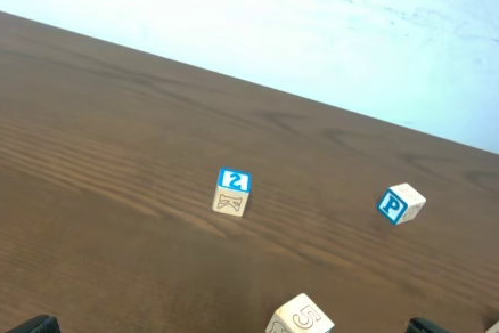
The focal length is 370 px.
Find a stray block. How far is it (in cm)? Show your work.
Position in the image: (401, 203)
Opposite edges: (388, 218), (413, 188)
Size in pixels = sqrt((413 - 388)^2 + (218 - 188)^2) = 39 px
Actual size: about 4.1 cm
Depth = focal length * actual size / size in pixels = 370 * 4.1 / 39 = 38.9 cm
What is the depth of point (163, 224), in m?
0.323
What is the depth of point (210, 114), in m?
0.485
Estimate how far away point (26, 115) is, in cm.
40.0
